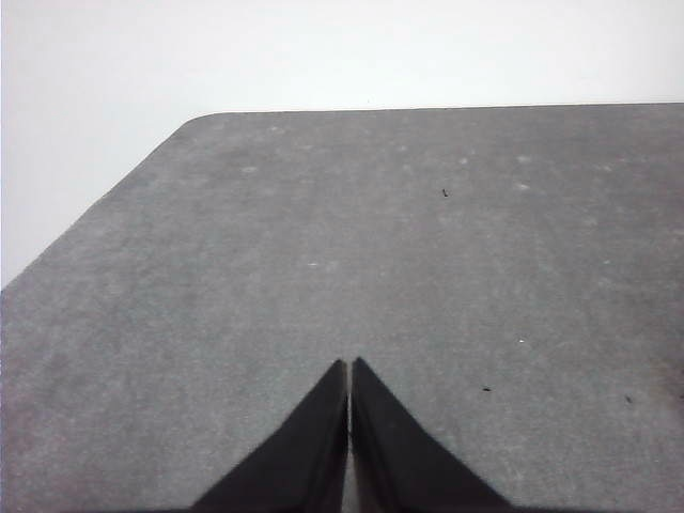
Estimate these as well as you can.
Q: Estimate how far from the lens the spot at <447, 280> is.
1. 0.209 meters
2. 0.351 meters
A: 2
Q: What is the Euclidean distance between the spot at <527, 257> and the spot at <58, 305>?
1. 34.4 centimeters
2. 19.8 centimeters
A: 1
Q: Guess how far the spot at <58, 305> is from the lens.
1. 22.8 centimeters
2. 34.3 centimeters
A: 2
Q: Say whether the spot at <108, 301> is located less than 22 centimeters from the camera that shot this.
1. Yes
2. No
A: 2
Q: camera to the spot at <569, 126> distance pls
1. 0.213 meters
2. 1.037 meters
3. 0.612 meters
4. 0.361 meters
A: 3
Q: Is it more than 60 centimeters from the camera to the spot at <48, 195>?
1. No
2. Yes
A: 2
